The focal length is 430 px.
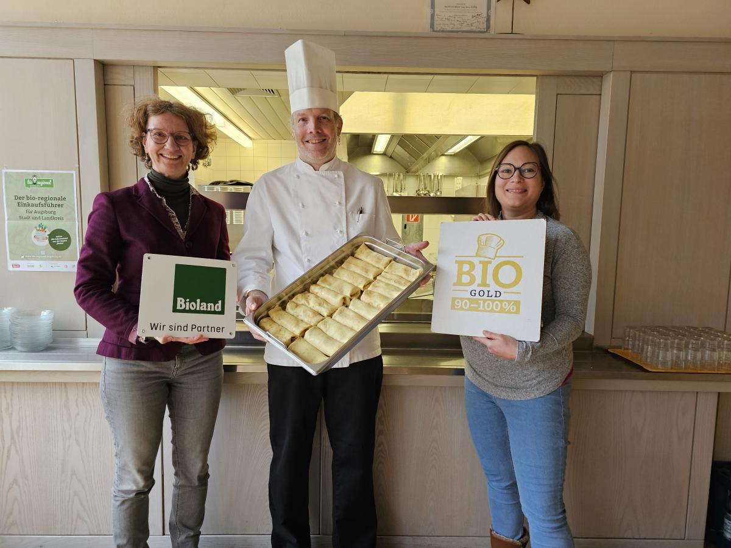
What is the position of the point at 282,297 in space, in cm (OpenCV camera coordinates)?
(-26, 7, 134)

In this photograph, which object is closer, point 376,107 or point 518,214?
point 518,214

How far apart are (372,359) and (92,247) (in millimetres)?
982

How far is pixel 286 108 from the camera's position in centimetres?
357

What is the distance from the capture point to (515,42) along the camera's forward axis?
1979 mm

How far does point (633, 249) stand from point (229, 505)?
88.0 inches

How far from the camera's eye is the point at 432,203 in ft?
7.91

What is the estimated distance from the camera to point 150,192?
1.40 m

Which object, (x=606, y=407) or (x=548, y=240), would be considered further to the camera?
(x=606, y=407)

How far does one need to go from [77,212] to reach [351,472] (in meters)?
1.71

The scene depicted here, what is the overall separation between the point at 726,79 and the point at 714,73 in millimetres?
65

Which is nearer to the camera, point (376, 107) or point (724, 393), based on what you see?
point (724, 393)

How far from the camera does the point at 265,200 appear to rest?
157 centimetres

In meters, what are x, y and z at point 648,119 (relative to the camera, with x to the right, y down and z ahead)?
(1.34, -0.73, 2.04)

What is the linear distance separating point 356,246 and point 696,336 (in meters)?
1.57

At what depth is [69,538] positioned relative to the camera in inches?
75.0

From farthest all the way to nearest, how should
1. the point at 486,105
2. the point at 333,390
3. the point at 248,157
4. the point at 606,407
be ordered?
1. the point at 248,157
2. the point at 486,105
3. the point at 606,407
4. the point at 333,390

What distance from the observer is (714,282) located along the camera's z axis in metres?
2.11

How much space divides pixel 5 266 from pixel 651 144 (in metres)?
3.14

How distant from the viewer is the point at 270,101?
3.32 metres

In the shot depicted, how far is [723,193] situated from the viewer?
6.79 feet

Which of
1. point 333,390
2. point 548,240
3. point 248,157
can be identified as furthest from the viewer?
point 248,157

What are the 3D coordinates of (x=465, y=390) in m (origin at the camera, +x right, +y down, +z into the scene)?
(0.35, 0.41, 1.49)
